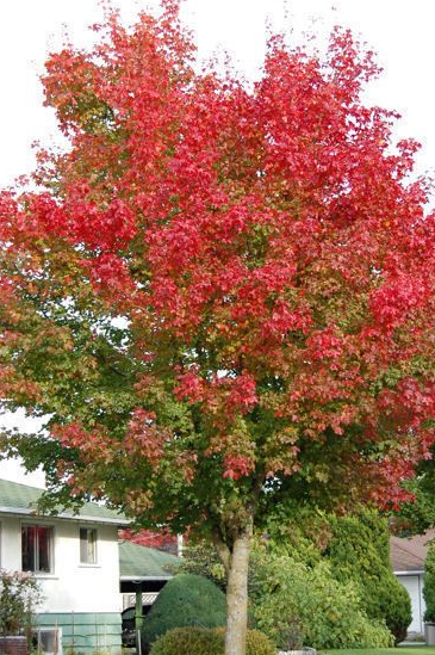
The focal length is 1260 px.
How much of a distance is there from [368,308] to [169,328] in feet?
8.71

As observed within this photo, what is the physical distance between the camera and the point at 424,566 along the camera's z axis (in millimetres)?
47312

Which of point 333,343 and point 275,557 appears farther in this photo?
point 275,557

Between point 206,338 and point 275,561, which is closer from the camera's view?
point 206,338

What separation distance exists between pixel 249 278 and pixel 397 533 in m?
14.1

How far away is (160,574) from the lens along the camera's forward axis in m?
39.7

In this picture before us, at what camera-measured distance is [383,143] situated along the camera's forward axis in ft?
57.1

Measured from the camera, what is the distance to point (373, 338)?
16.2 m

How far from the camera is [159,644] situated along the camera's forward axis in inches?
925

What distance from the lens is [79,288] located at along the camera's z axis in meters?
16.3

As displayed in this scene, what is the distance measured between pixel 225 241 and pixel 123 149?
6.90 feet

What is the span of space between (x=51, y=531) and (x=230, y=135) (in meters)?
18.6

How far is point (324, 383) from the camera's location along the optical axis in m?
15.7

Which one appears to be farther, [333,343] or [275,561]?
[275,561]

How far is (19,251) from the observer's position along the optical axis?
1665 centimetres

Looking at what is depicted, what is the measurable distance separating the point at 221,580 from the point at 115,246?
909 inches

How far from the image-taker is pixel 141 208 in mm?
16462

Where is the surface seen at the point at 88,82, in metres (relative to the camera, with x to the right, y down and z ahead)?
(-1.82, -3.46, 18.06)

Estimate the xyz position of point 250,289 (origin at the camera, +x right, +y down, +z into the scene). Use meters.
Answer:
(0.42, -0.48, 15.86)

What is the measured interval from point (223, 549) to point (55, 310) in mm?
4666

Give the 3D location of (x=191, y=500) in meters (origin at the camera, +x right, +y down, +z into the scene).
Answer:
(-0.37, 2.43, 17.71)
